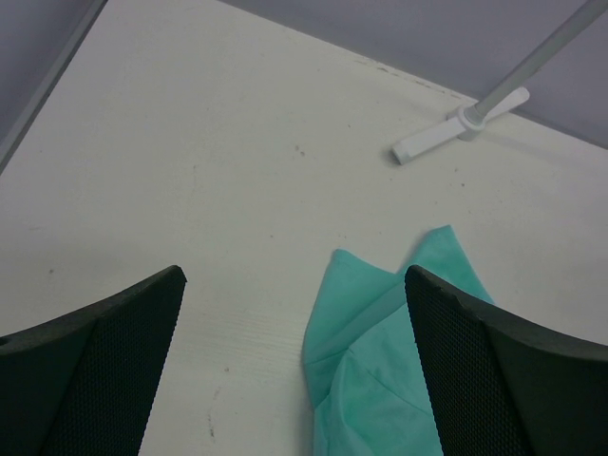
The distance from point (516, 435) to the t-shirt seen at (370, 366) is 11 inches.
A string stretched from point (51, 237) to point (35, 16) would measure 11 inches.
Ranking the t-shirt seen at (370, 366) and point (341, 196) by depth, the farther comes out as point (341, 196).
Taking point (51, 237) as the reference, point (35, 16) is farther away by 3 inches.
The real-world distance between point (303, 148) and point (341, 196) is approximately 3 inches.
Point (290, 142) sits 20 inches from the camera.
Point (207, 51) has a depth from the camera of 21 inches.
